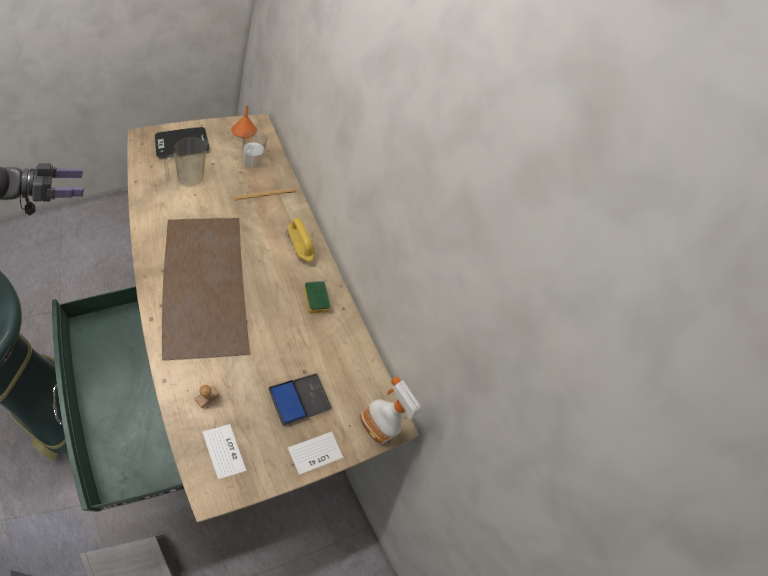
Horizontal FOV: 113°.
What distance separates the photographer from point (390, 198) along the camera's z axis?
945 millimetres

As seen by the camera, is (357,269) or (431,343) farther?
(357,269)

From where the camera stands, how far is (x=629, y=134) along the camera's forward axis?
0.422 m

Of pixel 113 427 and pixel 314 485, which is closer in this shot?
pixel 113 427

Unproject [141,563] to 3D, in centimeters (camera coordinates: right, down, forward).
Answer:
(-95.9, 109.0, 106.3)

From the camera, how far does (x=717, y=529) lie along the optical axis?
356mm

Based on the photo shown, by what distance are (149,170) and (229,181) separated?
0.325 meters

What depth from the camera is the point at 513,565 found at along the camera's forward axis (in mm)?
796

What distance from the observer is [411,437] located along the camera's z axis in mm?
1048

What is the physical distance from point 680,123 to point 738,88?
95 mm

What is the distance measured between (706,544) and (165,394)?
1196 mm

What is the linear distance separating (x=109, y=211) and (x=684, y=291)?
9.074 ft

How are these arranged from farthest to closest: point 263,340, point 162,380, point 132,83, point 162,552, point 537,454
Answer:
1. point 132,83
2. point 162,552
3. point 263,340
4. point 162,380
5. point 537,454

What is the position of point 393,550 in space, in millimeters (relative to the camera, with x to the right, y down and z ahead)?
(43, 1183, 1488)

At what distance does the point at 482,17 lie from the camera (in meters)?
0.565

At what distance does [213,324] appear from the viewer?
1028mm

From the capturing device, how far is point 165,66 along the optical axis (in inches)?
64.84

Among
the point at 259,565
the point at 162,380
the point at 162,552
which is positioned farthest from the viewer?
the point at 259,565

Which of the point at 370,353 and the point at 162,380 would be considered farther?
the point at 370,353

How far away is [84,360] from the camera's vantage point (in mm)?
955

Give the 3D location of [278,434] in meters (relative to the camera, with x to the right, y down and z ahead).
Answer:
(-0.271, 0.377, 0.933)

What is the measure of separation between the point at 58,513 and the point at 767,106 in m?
2.443

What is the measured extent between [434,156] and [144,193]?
1.039 meters
